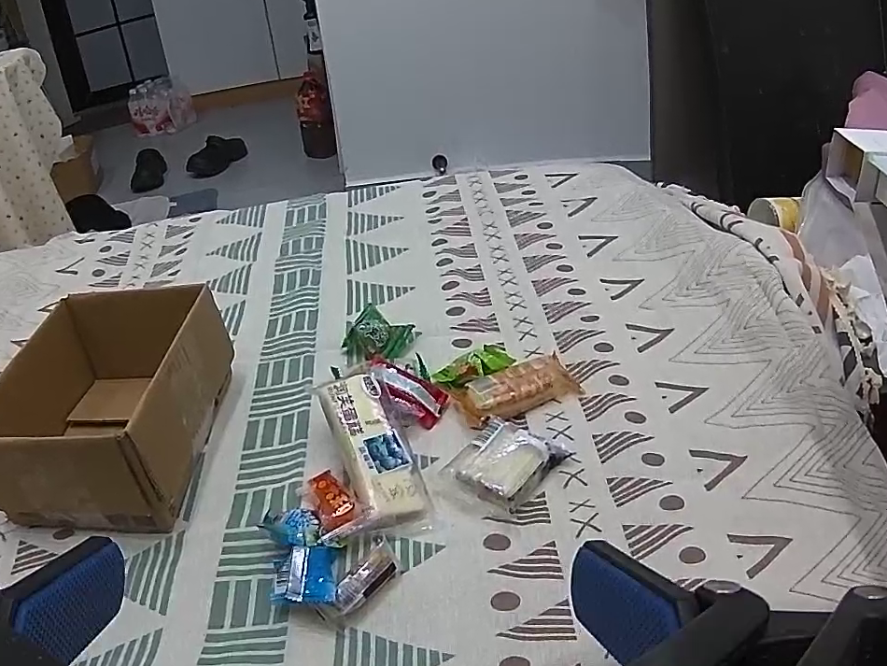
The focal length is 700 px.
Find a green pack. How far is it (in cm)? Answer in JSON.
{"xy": [378, 333], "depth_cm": 61.7}
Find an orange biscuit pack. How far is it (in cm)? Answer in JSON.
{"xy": [518, 387], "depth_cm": 53.1}
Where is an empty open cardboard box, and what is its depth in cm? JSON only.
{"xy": [103, 410], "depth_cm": 61.6}
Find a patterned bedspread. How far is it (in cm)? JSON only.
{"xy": [654, 359], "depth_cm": 55.4}
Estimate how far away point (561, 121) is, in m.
1.74
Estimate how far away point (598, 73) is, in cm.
164.4
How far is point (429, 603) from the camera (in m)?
0.41
